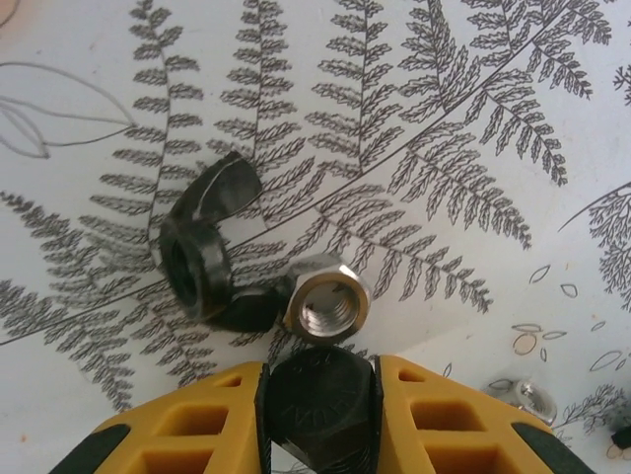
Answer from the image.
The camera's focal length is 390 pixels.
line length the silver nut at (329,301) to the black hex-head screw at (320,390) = 1.9 cm.
